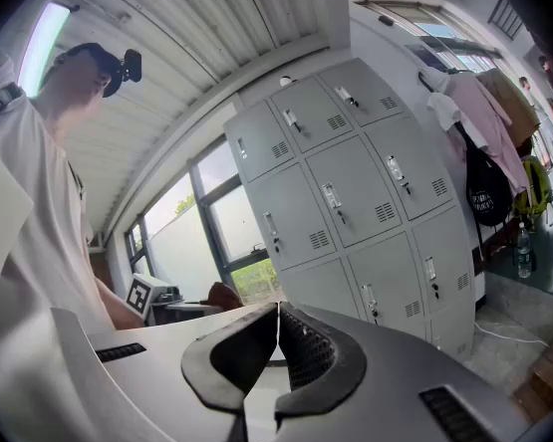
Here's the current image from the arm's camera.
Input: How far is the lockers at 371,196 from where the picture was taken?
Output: 0.521 metres
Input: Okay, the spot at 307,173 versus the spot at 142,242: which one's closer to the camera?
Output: The spot at 307,173
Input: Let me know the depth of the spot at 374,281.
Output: 0.498 metres
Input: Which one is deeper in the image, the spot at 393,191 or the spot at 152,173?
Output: The spot at 152,173
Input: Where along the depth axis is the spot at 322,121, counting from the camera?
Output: 0.597 metres
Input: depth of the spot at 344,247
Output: 0.547 metres
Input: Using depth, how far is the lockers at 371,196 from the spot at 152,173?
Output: 2.526 metres
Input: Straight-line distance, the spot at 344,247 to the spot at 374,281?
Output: 0.181 metres
